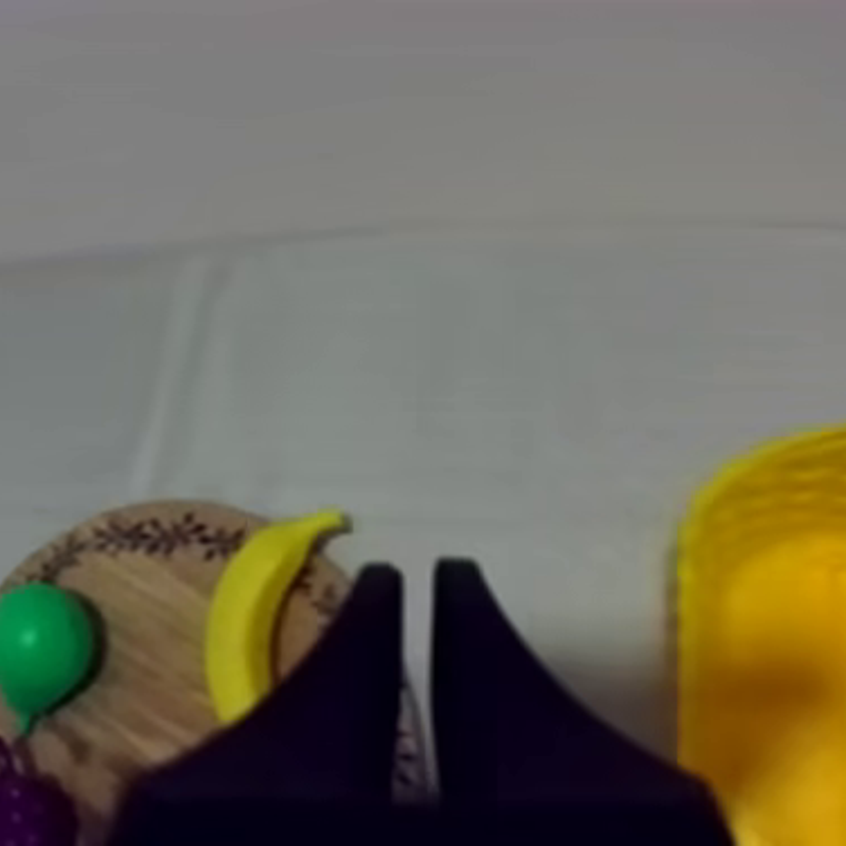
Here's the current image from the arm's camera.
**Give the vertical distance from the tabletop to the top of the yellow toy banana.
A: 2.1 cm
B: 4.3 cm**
B

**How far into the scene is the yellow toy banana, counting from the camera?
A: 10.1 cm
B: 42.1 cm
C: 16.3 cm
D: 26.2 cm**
B

